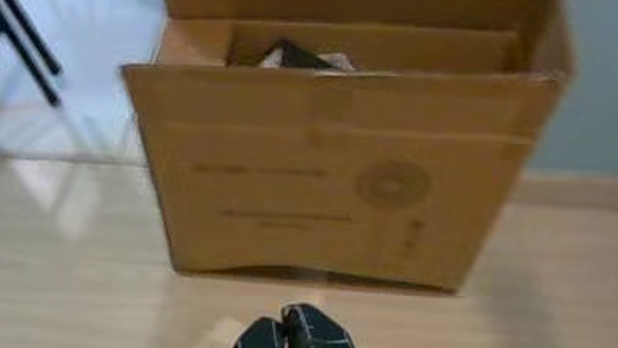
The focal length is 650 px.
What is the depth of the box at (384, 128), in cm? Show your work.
Actual span ≈ 40.7 cm
Edge pixels: (139, 127), (539, 129)
Span in the image = sqrt((539 - 139)^2 + (129 - 127)^2) = 400 px
Distance = focal length * actual span / span in the image = 650 * 40.7 / 400 = 66.1 cm
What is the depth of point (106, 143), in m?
1.111
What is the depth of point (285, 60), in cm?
78.7
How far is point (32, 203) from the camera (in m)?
1.041
